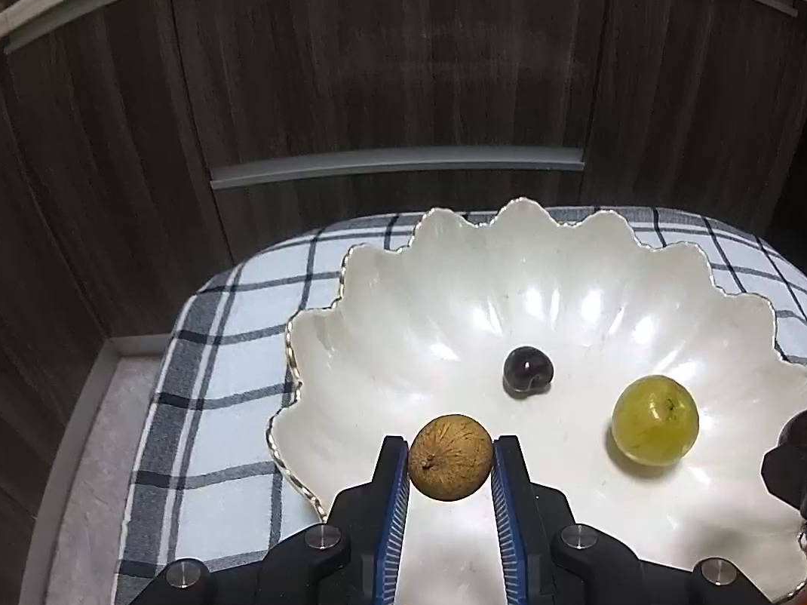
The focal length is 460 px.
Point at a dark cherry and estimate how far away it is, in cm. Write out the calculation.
Location: (527, 372)
Endpoints: (527, 346), (527, 397)
Apparent size = 397 − 346 = 51 px
Real size ≈ 2.9 cm
Distance = focal length × real size ÷ apparent size = 460 × 2.9 ÷ 51 = 26.2 cm
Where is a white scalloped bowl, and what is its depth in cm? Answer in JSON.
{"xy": [378, 333], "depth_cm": 26.6}
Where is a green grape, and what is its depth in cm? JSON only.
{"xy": [654, 419], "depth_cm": 21.1}
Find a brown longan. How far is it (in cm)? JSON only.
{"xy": [450, 457], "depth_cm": 11.2}
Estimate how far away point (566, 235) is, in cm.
31.2
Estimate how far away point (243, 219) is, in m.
0.693
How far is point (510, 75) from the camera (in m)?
0.575
